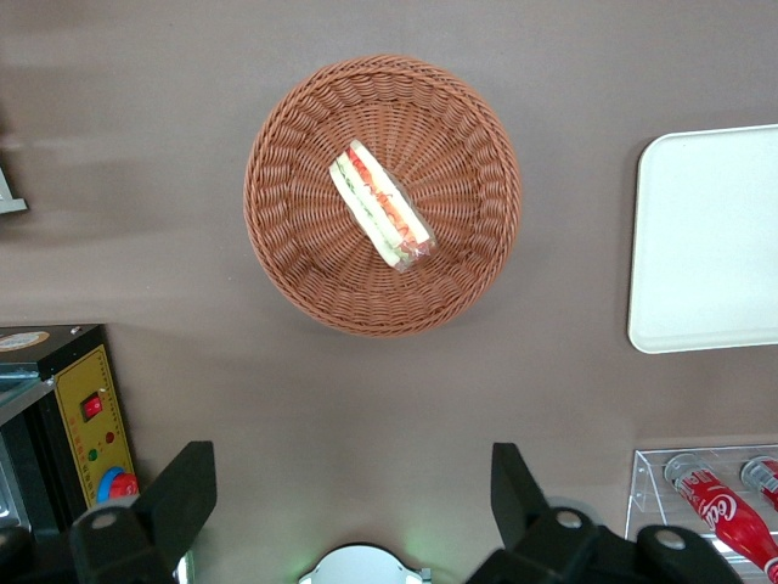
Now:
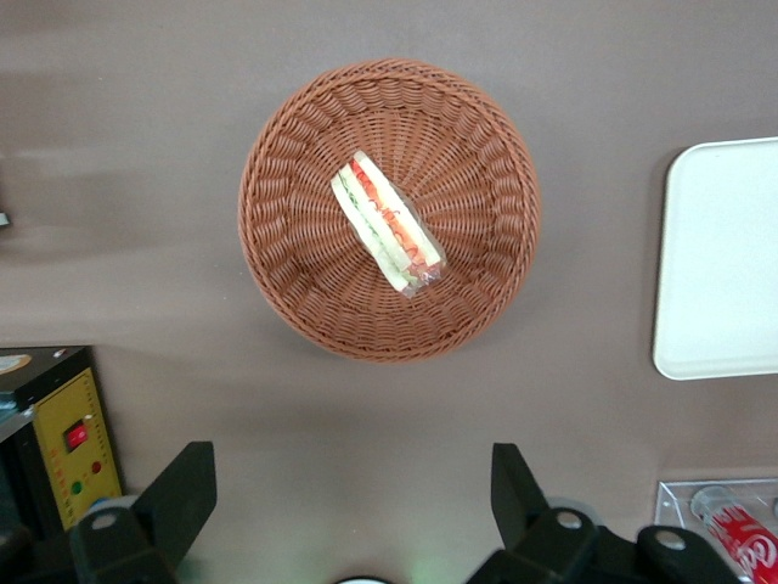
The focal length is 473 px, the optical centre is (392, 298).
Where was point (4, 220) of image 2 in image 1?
[22, 206]
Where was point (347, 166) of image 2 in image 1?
[343, 153]
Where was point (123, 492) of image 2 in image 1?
[134, 464]
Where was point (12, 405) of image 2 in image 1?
[36, 375]
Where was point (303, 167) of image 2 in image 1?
[303, 155]
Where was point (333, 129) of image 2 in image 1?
[331, 120]
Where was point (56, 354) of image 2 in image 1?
[72, 331]
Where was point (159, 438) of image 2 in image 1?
[168, 412]
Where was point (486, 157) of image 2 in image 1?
[472, 146]
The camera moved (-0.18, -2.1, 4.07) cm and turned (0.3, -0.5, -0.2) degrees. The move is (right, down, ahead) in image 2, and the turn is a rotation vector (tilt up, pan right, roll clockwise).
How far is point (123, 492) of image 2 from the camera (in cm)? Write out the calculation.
Same point in image 1: (134, 464)
Lens distortion: small
With the camera's turn undone = (134, 464) rotated by (-0.3, 0.5, 0.2) degrees = (138, 465)
Parallax in y = 465 - 492 = -27 px
Pixels from centre = 465 - 298 = 167 px
Depth = (focal length × move down - pixels from centre × move ahead) / parallax = (473 × (-2.1) - 167 × 4.07) / (-27) = (-993.3 - 679.69) / (-27) = -1672.99 / (-27) = 62.0 cm
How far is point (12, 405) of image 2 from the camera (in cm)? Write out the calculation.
Same point in image 1: (36, 375)
Lens distortion: small
With the camera's turn undone = (36, 375) rotated by (-0.3, 0.5, 0.2) degrees = (42, 376)
Parallax in x = 42 - 12 = 30 px
Pixels from centre = 42 - 392 = -350 px
Depth = (focal length × move right - pixels from centre × move ahead) / parallax = (473 × (-0.18) - (-350) × 4.07) / 30 = (-85.14 - (-1424.5)) / 30 = 1339.36 / 30 = 44.6 cm
